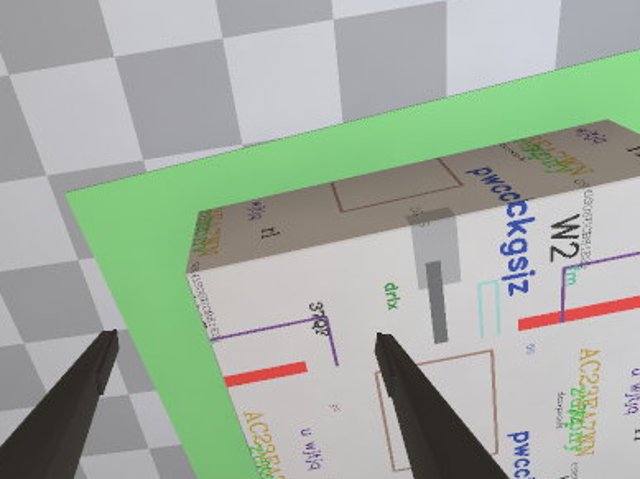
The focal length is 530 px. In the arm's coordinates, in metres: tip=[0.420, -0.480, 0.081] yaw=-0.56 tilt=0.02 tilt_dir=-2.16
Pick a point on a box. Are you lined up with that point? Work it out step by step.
Box: at (477, 300)
Going straight down, the gripper lands at: (251, 163)
Error right in the picture ~ 0.100 m
Error up in the picture ~ -0.037 m
Picture right, in the arm's axes = (cos(yaw), sin(yaw)) = (cos(-0.56), sin(-0.56)) = (0.847, -0.531)
Picture up, in the arm's axes = (-sin(yaw), cos(yaw)) = (0.531, 0.847)
Move = error right * picture right + error up * picture up = 0.100 * (0.847, -0.531) + (-0.037) * (0.531, 0.847) = (0.065, -0.084) m
Target = tip + move = (0.420, -0.480) + (0.065, -0.084) = (0.485, -0.564) m
Distance to move = sqrt(0.065**2 + (-0.084)**2) = 0.106 m
Lined up (within 0.02 m)? 0.106 >= 0.02, so no
